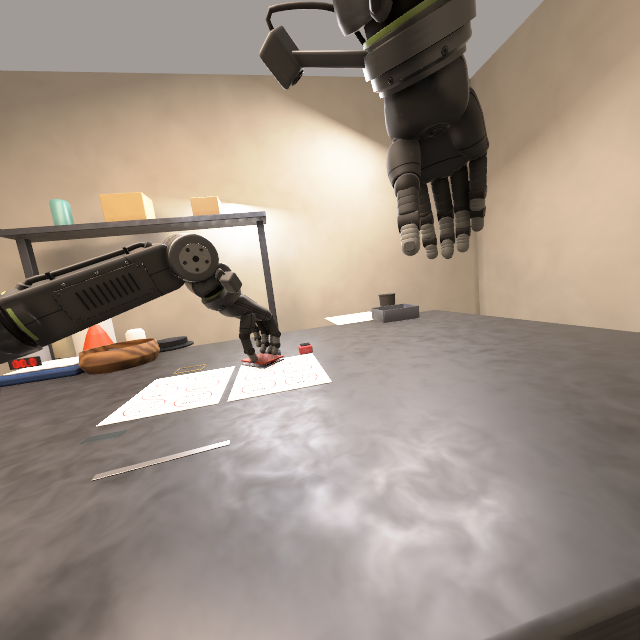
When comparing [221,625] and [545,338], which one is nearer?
[221,625]

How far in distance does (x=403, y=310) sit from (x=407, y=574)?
4.382 feet

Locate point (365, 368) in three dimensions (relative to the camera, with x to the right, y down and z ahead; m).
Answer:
(0.130, 0.138, 0.753)

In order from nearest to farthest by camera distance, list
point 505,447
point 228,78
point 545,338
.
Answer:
point 505,447 < point 545,338 < point 228,78

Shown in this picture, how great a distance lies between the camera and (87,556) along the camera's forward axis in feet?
0.903

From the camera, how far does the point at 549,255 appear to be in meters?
1.928

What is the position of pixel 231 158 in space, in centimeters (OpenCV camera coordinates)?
(-69.8, -127.4, 208.0)

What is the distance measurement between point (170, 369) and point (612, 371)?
1.274m

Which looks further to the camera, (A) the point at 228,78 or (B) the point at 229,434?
(A) the point at 228,78

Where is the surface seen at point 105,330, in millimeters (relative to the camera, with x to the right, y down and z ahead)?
(-1305, 64, 1604)

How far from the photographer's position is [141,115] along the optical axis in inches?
76.27

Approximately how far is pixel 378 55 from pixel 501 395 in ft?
1.829

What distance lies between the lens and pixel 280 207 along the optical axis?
218.7cm

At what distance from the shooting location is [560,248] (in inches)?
72.84

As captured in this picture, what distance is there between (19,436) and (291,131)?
94.94 inches

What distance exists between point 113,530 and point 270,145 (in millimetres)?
2460

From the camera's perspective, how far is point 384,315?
4.771 feet

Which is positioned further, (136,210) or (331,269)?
(331,269)

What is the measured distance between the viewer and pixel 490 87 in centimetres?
219.4

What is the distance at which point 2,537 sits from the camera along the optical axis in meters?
0.313

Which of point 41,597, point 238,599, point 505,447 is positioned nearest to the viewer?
point 238,599

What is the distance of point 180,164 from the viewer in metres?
2.018

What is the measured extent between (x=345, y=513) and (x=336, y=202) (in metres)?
2.330
